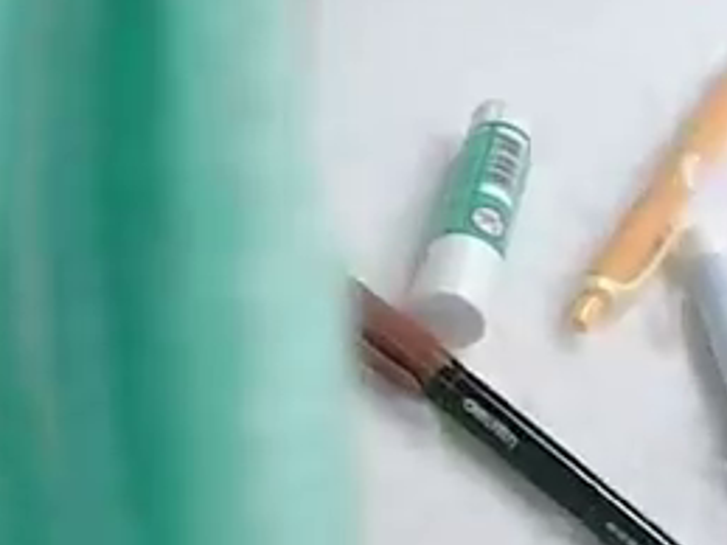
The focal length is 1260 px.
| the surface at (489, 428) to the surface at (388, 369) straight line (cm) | 2.8 |
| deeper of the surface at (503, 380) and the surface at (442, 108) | surface at (442, 108) |
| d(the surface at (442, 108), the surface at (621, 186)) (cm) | 5.6 |
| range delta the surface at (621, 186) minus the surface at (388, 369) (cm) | 6.1 |
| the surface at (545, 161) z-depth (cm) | 36.7 |
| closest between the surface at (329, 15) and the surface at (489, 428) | surface at (489, 428) |
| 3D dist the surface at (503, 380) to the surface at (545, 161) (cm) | 8.2 |
